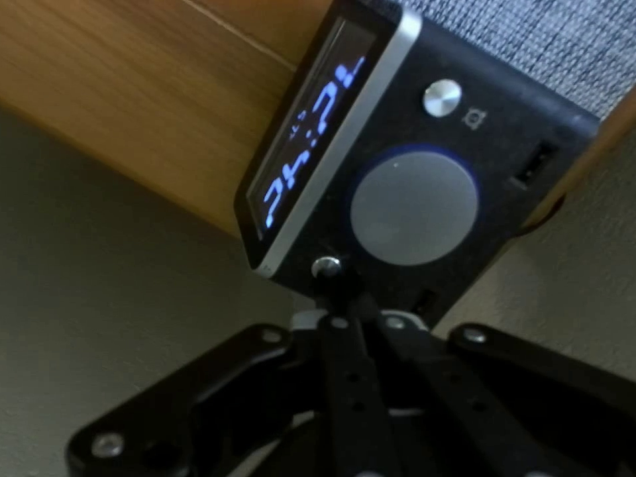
required jaw opening for the round dial seen at (414, 219): 39 mm.
farther from camera (the round dial seen at (414, 219) vs the wooden table seen at (144, 126)): The wooden table.
